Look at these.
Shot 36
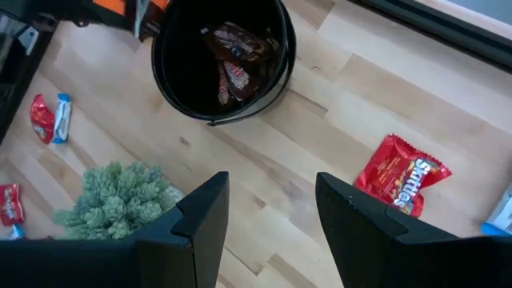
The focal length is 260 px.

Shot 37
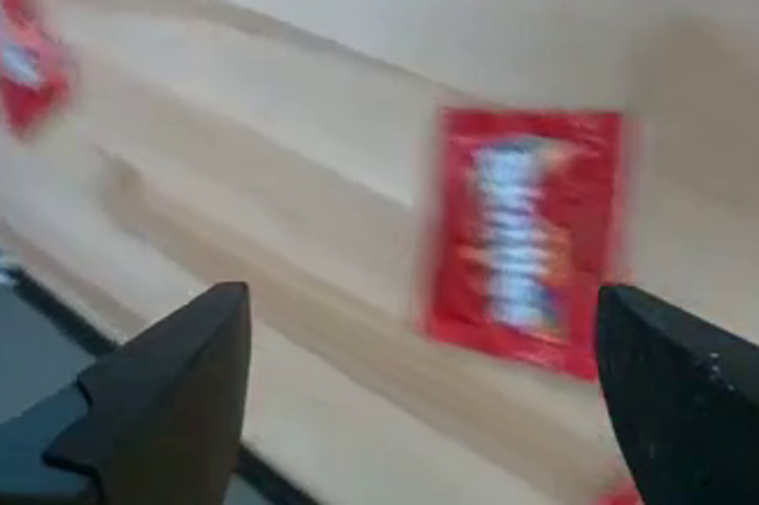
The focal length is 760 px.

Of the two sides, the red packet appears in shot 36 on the right.
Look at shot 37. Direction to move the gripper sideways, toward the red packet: right.
